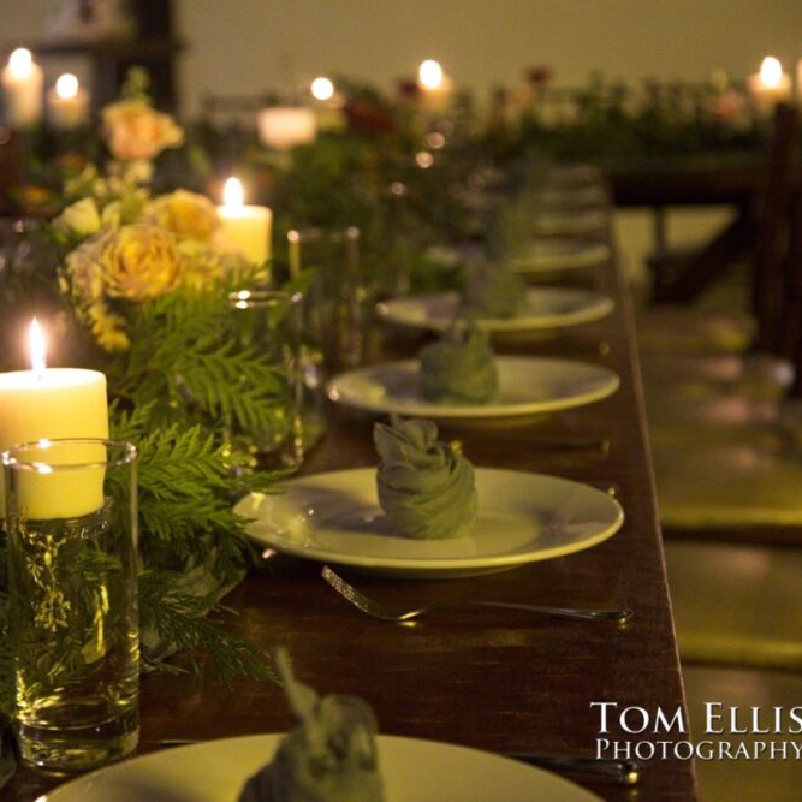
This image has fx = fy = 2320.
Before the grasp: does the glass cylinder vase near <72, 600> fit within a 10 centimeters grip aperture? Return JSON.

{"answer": true}

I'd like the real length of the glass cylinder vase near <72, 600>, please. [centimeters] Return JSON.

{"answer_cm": 18}

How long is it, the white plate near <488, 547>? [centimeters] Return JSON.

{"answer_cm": 27}

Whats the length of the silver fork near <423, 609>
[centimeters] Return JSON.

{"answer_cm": 20}

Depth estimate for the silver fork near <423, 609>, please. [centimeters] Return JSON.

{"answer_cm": 147}

